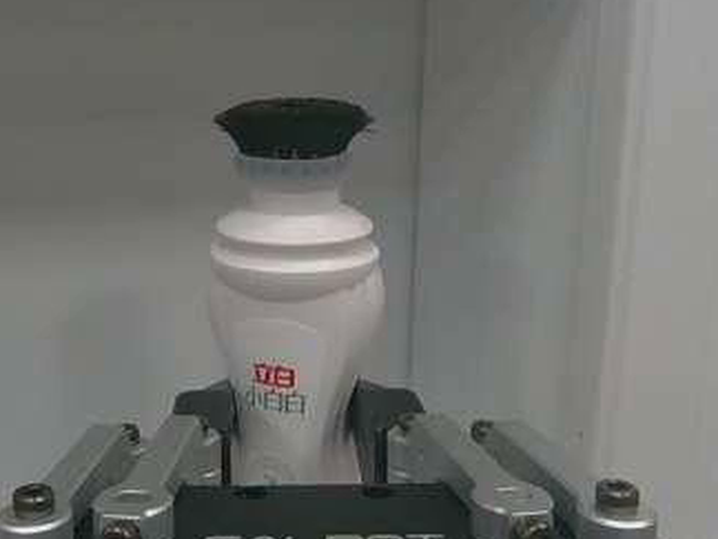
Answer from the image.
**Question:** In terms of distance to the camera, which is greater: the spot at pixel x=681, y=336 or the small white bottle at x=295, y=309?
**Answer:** spot at pixel x=681, y=336

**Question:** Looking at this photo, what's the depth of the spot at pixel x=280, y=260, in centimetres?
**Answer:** 17.8

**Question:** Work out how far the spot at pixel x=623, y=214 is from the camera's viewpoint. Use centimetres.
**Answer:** 21.0

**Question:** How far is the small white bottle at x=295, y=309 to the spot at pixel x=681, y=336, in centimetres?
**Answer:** 10.1

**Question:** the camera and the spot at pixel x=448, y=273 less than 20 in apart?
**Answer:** Yes

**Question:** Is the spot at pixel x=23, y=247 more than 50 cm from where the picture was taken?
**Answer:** No

